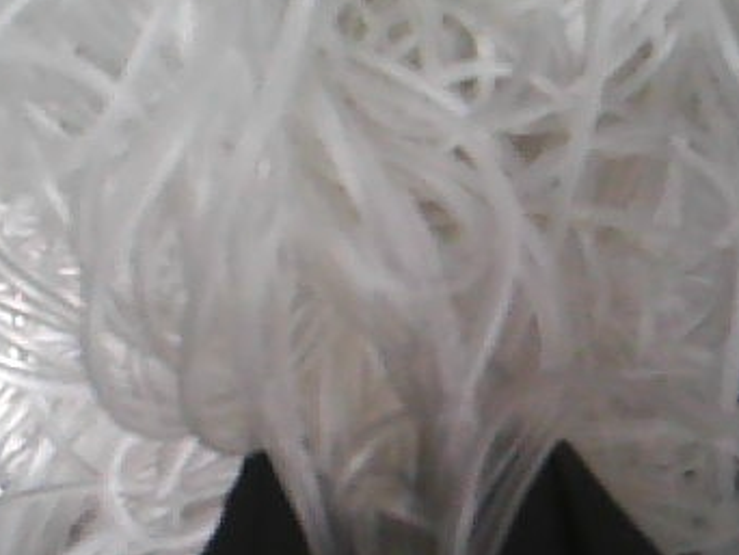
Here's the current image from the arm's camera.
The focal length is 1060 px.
Tell me which of the surface at x=70, y=441 and the surface at x=338, y=96 sits nearer to the lens.
Answer: The surface at x=338, y=96 sits closer.
distance from camera to the surface at x=113, y=497? I need it in m.
Answer: 0.164 m from the camera.
How much distance separates the camera from the surface at x=679, y=547? I need it in m.
Answer: Approximately 0.189 m.
Camera distance of the surface at x=247, y=368? I need it in m.
Answer: 0.115 m.
the surface at x=52, y=258 or the surface at x=673, y=301 nearer to camera
Answer: The surface at x=52, y=258 is the nearer one.
how far between the surface at x=52, y=258 and the surface at x=338, y=96
I need it in m.
Answer: Roughly 0.049 m in a straight line.
